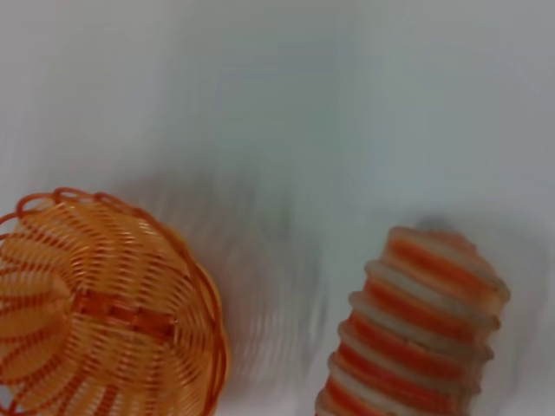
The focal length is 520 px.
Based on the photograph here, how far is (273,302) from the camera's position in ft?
0.98

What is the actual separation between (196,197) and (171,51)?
106 mm

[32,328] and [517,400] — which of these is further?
[32,328]

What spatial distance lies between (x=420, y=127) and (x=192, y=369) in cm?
18.8

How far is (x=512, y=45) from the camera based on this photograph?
25.5 centimetres

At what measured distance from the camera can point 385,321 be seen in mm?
216

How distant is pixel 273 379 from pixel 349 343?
0.08m

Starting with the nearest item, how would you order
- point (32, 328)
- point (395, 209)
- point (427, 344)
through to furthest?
point (427, 344)
point (395, 209)
point (32, 328)

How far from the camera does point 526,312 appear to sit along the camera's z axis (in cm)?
23.6

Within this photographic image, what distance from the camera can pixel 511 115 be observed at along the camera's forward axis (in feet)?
0.82

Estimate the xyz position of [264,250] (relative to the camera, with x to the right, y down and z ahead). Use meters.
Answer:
(-0.011, 0.024, 0.305)

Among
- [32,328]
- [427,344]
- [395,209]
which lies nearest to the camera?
[427,344]

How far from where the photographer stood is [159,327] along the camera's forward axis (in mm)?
319

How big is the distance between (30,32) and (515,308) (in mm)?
414

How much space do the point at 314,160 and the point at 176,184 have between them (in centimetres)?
9.9

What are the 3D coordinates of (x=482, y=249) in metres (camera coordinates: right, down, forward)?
(0.093, 0.019, 0.248)

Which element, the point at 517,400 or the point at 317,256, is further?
the point at 317,256

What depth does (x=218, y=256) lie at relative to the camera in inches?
12.58

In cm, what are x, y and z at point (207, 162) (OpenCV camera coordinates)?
(-4.8, -3.0, 33.3)

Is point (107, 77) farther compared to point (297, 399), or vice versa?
point (107, 77)

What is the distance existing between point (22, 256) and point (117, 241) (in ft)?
0.23

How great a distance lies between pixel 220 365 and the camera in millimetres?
304

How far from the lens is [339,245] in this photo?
0.28 metres
